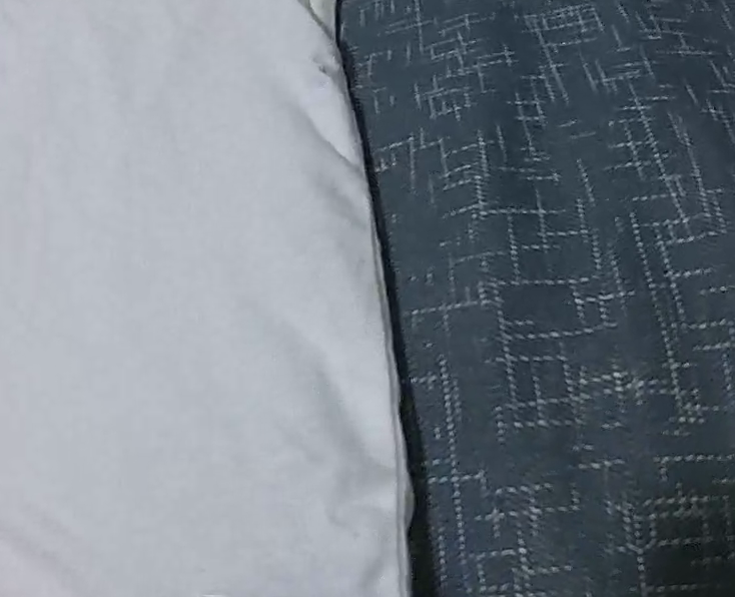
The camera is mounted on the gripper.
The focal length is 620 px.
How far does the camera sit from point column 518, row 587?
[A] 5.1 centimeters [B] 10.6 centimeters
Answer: B
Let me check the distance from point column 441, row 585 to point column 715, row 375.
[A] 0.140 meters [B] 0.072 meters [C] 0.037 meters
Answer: B
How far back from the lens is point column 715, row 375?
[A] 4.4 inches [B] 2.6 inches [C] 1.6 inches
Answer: A
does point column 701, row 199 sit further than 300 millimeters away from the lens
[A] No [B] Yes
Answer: A
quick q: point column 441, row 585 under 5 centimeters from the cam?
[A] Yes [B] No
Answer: B
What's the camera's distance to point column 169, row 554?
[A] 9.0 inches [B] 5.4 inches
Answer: B
